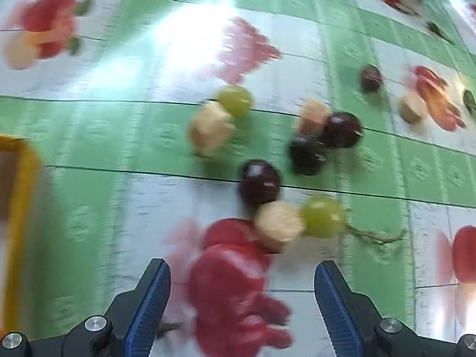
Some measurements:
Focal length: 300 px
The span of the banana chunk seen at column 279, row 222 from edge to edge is 2.7 cm.
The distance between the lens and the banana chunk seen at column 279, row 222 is 17.0 cm.
